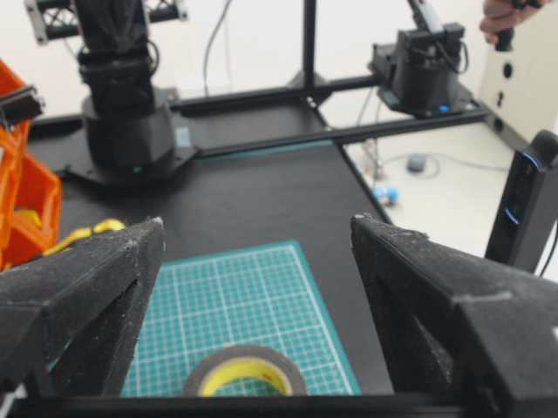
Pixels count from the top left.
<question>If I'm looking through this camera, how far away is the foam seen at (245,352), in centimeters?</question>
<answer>roughly 54.3 centimeters</answer>
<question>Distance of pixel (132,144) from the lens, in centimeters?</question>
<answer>roughly 78.8 centimeters</answer>
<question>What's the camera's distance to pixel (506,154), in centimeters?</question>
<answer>roughly 226.5 centimeters</answer>
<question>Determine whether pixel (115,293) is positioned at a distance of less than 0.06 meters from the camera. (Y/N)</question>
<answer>N</answer>
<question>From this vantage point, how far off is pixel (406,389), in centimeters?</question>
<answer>roughly 12.1 centimeters</answer>
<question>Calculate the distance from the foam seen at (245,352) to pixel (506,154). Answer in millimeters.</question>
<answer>roughly 2020 millimeters</answer>
